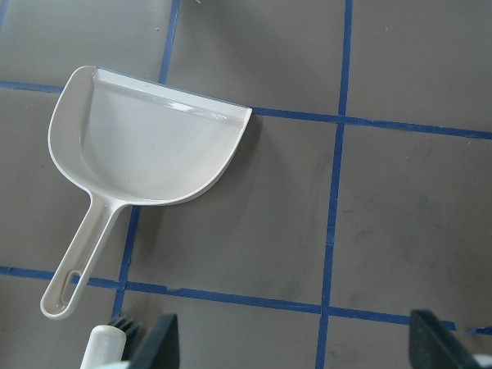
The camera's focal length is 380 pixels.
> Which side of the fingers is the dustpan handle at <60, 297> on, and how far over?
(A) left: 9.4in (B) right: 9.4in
(A) left: 9.4in
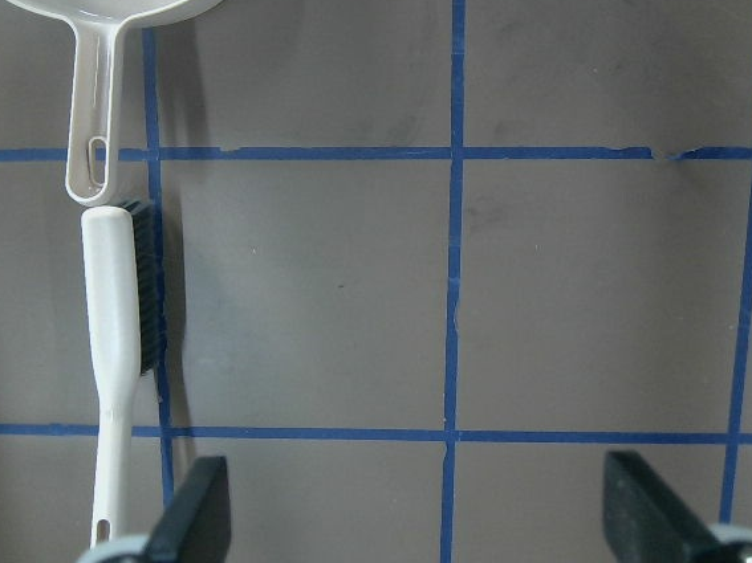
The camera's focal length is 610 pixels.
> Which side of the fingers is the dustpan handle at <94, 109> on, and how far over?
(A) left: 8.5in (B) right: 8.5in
(A) left: 8.5in
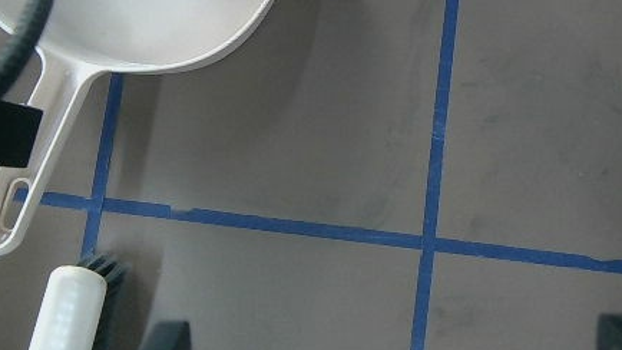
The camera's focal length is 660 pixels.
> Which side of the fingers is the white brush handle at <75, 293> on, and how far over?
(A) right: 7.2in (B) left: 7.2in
(B) left: 7.2in
